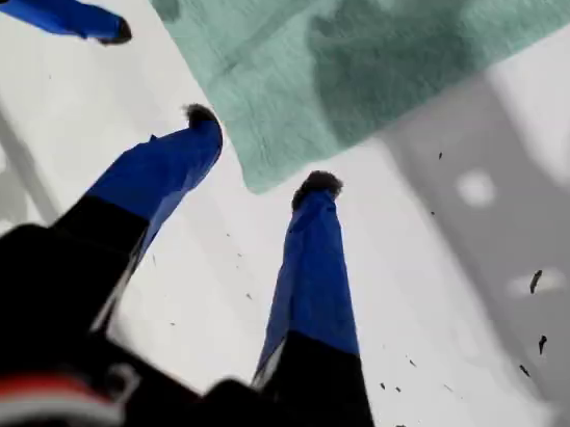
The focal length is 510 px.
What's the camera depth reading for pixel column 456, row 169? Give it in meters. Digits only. 0.222
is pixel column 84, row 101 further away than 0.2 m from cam yes
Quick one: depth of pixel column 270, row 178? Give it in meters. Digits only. 0.282
